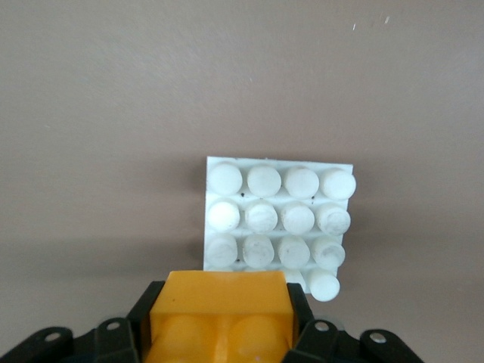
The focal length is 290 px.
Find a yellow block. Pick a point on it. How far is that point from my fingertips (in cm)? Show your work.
Where the fingertips would meet: at (225, 295), depth ≈ 16.4 cm
Yellow block: at (210, 317), depth ≈ 12.1 cm
Ahead = object depth − fingertip depth = 12.1 − 16.4 = -4.3 cm
Right of the fingertips ≈ -0.4 cm
Down from the fingertips ≈ -0.7 cm
Straight-line distance = √(ahead² + right² + down²) = √((-4.3)² + (-0.4)² + (-0.7)²) = 4.4 cm
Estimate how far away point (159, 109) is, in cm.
23.8
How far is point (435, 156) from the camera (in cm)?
26.7
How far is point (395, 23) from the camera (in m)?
0.237
